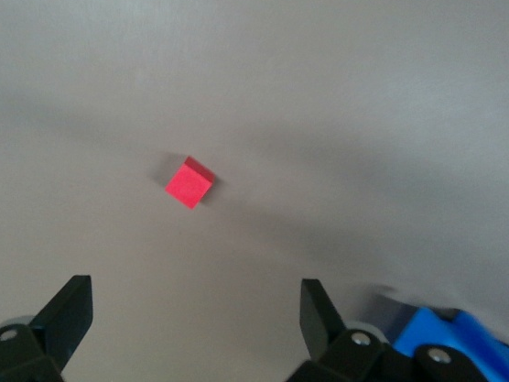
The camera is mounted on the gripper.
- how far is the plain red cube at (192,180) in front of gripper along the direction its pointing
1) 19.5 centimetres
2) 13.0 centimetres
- 1)
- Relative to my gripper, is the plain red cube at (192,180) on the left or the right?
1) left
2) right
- 1)
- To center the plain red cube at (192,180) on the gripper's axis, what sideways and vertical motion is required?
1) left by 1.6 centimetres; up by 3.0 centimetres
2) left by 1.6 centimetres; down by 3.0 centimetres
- 1)
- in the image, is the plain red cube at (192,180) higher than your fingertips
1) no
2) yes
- 2)
